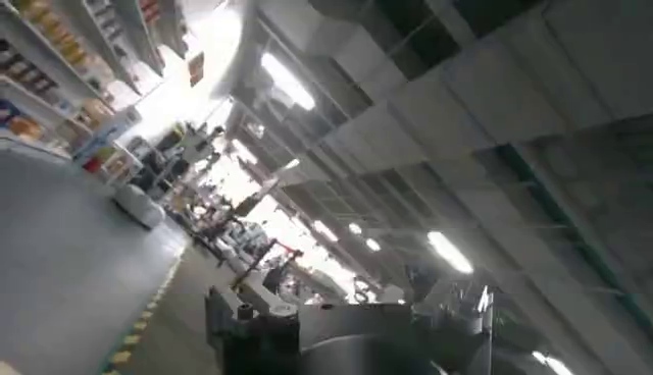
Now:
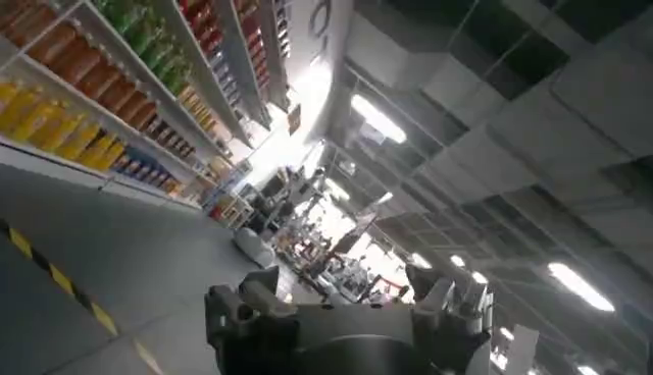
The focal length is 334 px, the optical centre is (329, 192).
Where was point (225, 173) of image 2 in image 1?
[106, 121]
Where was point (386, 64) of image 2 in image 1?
[299, 25]
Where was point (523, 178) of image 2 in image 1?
[414, 156]
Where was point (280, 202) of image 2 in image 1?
[173, 158]
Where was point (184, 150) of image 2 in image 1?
[39, 83]
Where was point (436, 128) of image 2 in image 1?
[343, 99]
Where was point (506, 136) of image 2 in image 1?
[403, 114]
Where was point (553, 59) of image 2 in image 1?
[448, 47]
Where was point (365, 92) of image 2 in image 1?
[277, 51]
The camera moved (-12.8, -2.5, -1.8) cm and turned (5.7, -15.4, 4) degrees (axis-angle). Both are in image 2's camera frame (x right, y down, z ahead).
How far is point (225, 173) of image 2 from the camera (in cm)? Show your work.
In image 1: (106, 121)
Lens distortion: small
With the camera's turn undone = (106, 121) rotated by (-5.7, 15.4, -4) degrees = (218, 173)
Parallax in x = 218 − 225 = -7 px, too small to triangulate
Estimated depth ≈ 411.2 cm
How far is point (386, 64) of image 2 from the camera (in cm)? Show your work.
In image 1: (299, 25)
Lens distortion: small
With the camera's turn undone = (299, 25) rotated by (-5.7, 15.4, -4) degrees = (379, 63)
Parallax in x = 379 − 386 = -7 px, too small to triangulate
Estimated depth ≈ 521.0 cm
